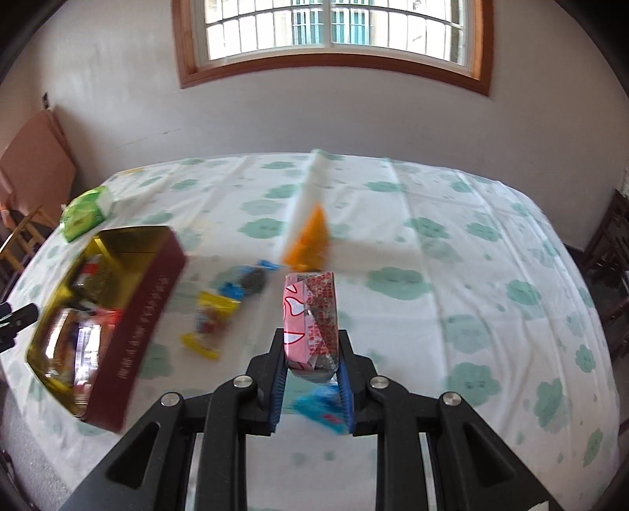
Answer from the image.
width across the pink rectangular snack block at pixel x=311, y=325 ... 2.4 cm
